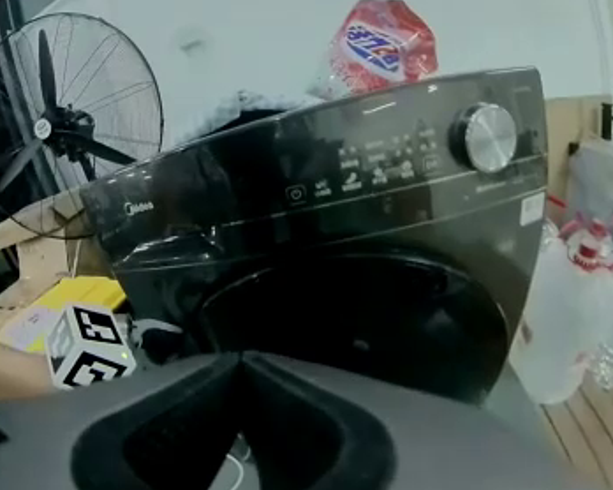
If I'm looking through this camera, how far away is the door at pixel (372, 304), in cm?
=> 30.9 cm
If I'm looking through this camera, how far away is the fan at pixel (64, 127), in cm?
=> 58.7 cm
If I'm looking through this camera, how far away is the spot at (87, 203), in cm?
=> 28.0 cm
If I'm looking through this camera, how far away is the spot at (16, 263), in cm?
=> 143.9 cm
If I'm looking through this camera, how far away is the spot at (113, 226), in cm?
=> 29.2 cm
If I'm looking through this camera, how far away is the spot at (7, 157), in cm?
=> 53.5 cm
